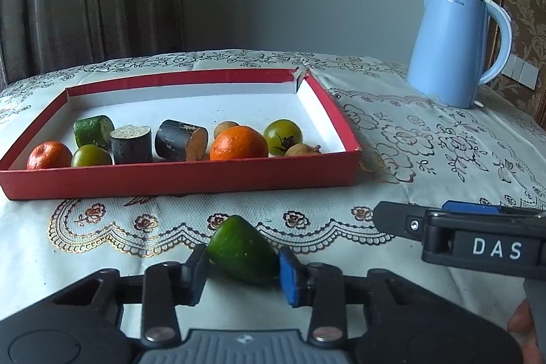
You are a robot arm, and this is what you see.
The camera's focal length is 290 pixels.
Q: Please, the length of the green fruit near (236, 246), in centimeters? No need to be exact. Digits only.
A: 4
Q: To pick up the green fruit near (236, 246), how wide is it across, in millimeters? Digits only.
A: 26
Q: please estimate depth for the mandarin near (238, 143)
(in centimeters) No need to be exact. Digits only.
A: 20
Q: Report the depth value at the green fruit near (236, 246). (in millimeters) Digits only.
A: 138
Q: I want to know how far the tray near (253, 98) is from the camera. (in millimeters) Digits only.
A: 343
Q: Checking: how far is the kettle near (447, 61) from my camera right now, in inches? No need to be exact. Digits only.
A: 15
